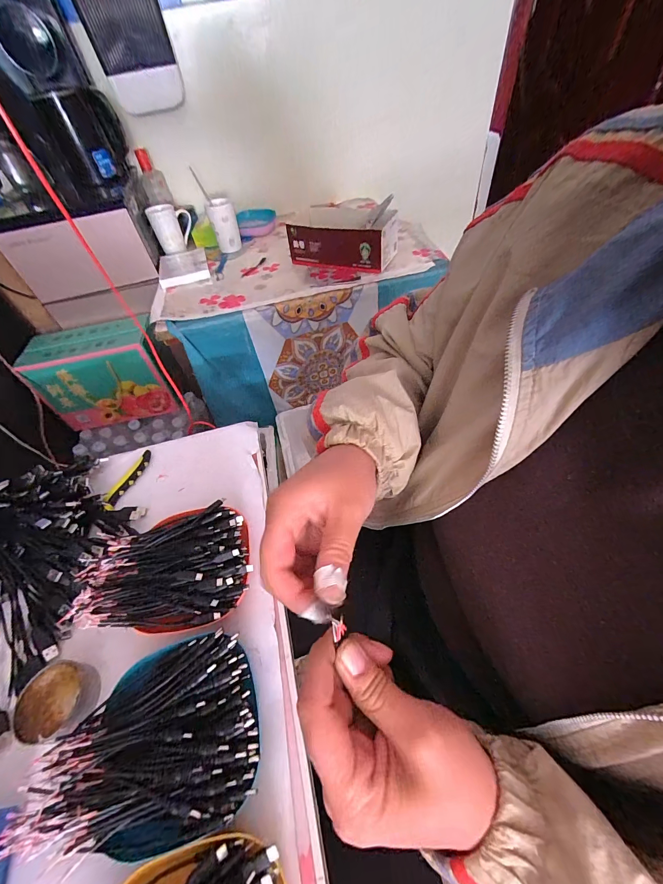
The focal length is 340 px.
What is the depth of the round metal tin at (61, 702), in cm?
33.1
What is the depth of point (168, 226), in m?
0.948
